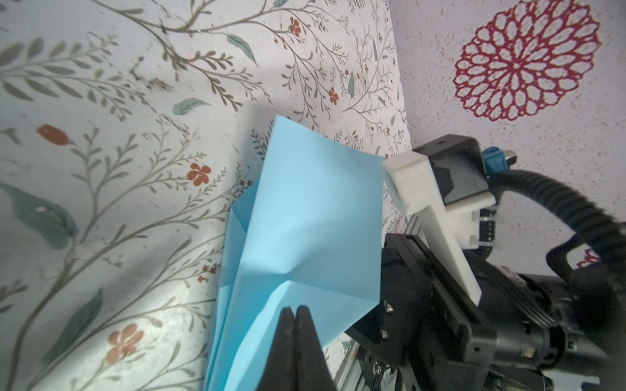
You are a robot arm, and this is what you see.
<question>In this picture, how far from the camera is the point at 384,141?</question>
<answer>About 0.36 m.</answer>
<question>Which one's nearer, the point at 553,30 or the point at 36,373?</question>
<answer>The point at 36,373.</answer>
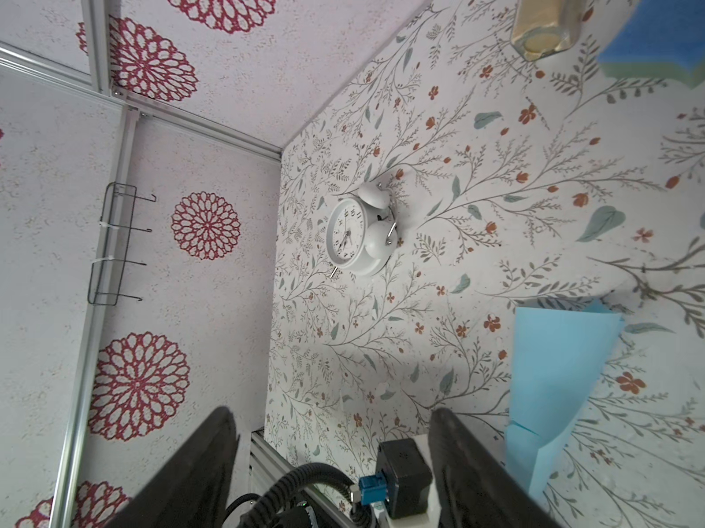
<question>In this picture, how far from the camera is the point at 603,452?</question>
<answer>About 0.24 m.</answer>
<question>Which one's nearer, the point at 259,325 or the point at 573,23?</question>
<answer>The point at 573,23.</answer>
